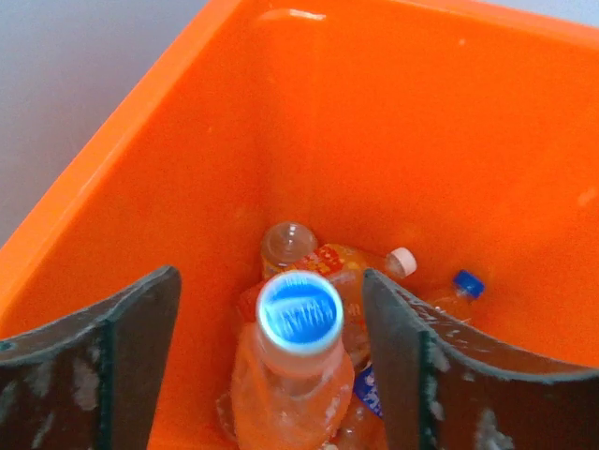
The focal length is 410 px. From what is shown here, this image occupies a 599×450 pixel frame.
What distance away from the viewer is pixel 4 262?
0.469ft

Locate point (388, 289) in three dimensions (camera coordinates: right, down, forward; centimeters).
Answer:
(2.7, 1.9, 12.3)

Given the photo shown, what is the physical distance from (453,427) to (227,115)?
23.7 cm

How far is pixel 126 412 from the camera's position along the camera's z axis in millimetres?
104

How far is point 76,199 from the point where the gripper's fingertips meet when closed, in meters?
0.086

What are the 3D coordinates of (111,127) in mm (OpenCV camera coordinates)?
(-87, -45, 183)

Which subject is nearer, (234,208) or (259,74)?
(259,74)

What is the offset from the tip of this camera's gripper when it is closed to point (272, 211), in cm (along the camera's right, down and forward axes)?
(-1.8, -3.3, 28.2)

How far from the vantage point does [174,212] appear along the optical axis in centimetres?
23.9

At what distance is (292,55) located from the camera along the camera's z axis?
0.289 meters

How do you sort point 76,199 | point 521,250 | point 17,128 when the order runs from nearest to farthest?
point 76,199 → point 17,128 → point 521,250

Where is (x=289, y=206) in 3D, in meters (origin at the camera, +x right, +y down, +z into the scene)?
(-0.011, -0.019, 0.429)

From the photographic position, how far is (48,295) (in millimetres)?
153

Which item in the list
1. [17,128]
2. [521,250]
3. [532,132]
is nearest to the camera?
[17,128]

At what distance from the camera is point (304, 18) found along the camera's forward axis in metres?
0.269

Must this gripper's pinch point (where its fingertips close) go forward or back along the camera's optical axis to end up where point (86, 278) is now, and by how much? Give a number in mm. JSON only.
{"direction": "forward", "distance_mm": 24}

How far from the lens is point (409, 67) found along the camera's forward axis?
27.9 cm

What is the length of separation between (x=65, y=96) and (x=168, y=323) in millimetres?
219

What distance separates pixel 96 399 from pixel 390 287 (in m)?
0.083

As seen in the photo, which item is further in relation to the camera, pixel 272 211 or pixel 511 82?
pixel 272 211

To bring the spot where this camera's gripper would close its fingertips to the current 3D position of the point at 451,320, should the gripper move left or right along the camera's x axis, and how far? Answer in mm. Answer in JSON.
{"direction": "right", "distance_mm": 46}

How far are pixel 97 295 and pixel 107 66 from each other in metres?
0.204

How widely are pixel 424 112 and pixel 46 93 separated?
0.264 m

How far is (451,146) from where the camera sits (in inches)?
12.50

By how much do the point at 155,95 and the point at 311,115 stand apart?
0.524 ft

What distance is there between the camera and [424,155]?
1.089 ft

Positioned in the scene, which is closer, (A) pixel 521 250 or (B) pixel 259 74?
(B) pixel 259 74
